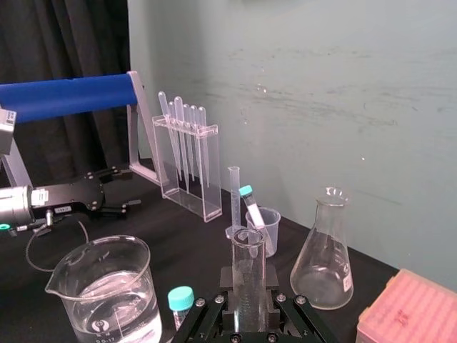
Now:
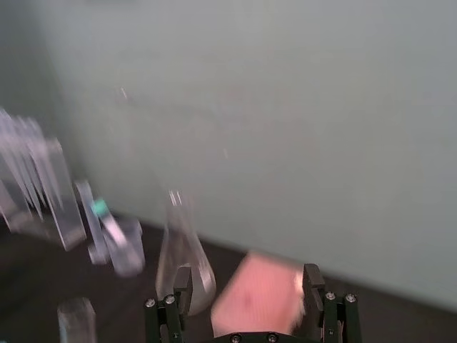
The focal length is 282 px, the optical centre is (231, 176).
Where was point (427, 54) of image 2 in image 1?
out of view
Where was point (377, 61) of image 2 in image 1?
out of view
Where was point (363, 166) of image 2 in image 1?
out of view
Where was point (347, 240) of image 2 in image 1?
out of view
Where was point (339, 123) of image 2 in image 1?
out of view
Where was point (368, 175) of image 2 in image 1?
out of view
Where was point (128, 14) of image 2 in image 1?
out of view
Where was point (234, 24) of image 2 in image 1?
out of view
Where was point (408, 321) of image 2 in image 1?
out of view
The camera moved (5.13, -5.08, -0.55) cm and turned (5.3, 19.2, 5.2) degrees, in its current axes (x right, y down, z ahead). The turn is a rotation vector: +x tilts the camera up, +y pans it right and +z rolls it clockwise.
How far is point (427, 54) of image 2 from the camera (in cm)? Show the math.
Match in image 1: out of view, so can't triangulate
Estimated depth ≈ 39.4 cm
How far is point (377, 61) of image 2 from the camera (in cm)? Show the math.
Match in image 1: out of view, so can't triangulate
Estimated depth ≈ 42.2 cm
